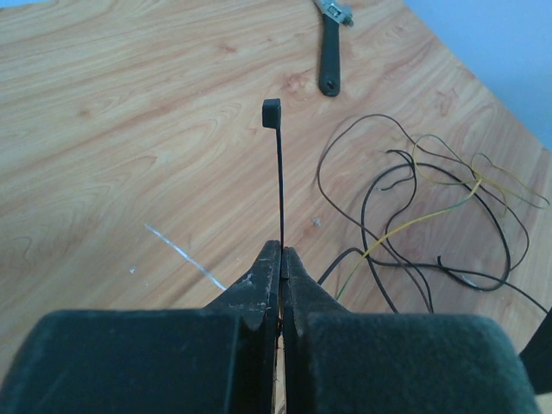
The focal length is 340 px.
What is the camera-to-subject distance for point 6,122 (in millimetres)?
199

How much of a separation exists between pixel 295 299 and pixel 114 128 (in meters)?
0.20

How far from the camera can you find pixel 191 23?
308 millimetres

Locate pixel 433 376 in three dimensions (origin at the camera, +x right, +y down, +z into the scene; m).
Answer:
(0.014, 0.015, 0.030)

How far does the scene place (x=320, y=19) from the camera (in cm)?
41.1

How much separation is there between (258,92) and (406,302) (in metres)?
0.22

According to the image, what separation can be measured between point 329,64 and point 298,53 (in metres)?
0.04

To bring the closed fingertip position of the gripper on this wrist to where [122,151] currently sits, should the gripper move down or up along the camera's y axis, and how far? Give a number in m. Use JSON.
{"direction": "up", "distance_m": 0.058}

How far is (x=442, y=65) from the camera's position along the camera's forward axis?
1.675 ft

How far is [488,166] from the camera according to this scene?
0.43 metres

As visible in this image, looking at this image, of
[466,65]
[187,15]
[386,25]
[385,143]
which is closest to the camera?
[187,15]

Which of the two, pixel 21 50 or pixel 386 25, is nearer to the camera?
pixel 21 50

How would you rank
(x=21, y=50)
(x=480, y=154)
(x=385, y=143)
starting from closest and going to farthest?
(x=21, y=50), (x=385, y=143), (x=480, y=154)

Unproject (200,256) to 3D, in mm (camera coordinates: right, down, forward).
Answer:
(-52, 30, 216)

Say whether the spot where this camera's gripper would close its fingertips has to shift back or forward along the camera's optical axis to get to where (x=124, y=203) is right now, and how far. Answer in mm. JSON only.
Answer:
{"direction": "forward", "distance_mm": 60}

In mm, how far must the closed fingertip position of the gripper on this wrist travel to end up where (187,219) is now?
96

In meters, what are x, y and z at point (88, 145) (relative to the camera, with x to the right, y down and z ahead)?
(-0.124, -0.042, 0.215)

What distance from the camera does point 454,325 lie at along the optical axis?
33 millimetres

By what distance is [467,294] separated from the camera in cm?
30.9

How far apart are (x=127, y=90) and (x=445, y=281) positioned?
0.31 metres

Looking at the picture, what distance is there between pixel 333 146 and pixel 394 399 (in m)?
0.30

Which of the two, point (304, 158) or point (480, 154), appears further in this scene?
point (480, 154)

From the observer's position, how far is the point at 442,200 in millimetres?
356

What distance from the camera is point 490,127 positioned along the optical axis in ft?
1.60

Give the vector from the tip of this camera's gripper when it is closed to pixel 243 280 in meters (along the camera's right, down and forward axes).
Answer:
(-0.010, 0.002, -0.050)

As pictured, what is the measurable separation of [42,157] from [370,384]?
23.3 centimetres

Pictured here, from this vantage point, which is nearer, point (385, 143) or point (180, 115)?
point (180, 115)
